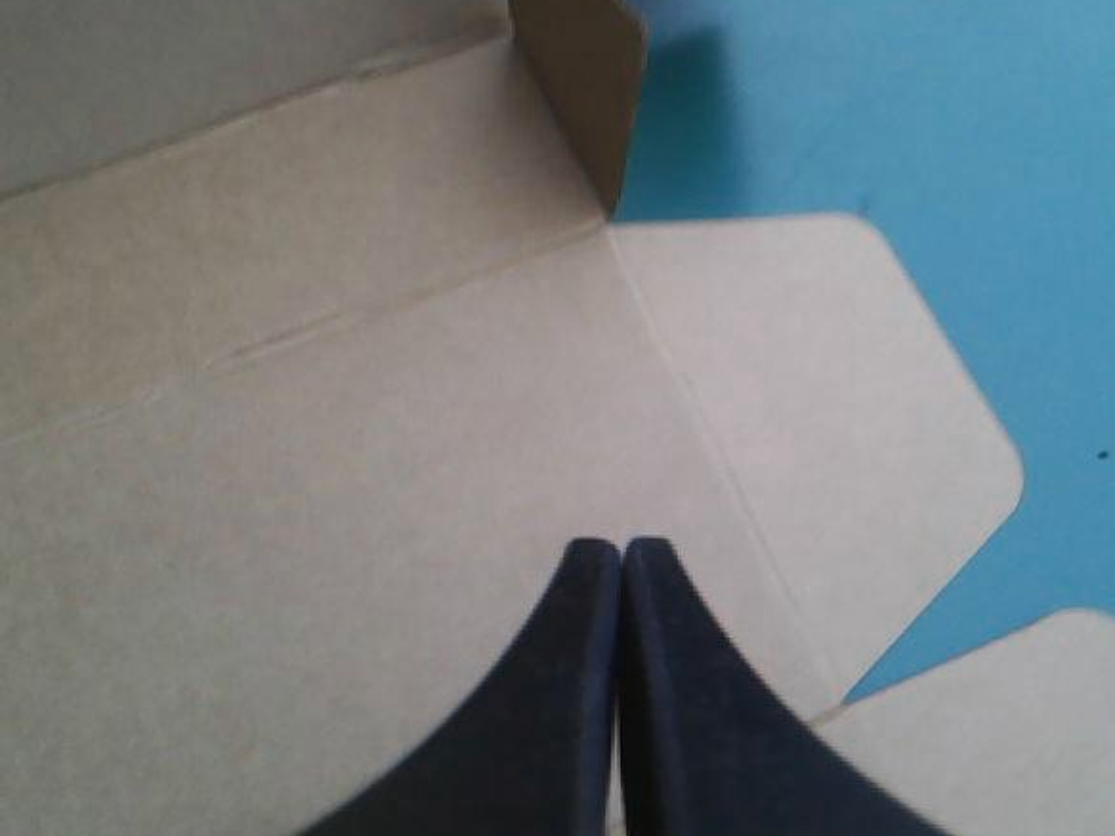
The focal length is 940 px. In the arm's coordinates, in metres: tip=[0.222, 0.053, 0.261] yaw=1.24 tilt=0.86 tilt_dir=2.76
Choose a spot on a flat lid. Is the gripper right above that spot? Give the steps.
Flat lid: pixel (323, 443)
Going straight down, the gripper lands at: (567, 758)
Gap right in the image ≈ -0.087 m
Gap up in the image ≈ 0.096 m
Image right, in the arm's axes = (cos(yaw), sin(yaw)) = (cos(1.24), sin(1.24)) = (0.325, 0.946)
Image up, in the arm's axes = (-sin(yaw), cos(yaw)) = (-0.946, 0.325)
Move = gap right × image right + gap up × image up = -0.087 × (0.325, 0.946) + 0.096 × (-0.946, 0.325) = (-0.119, -0.051) m
New position = tip + move = (0.222, 0.053) + (-0.119, -0.051) = (0.103, 0.002) m
Distance to move = √((-0.119)² + (-0.051)²) = 0.129 m
Lined up (within 0.02 m)? 0.129 ≥ 0.02, so no
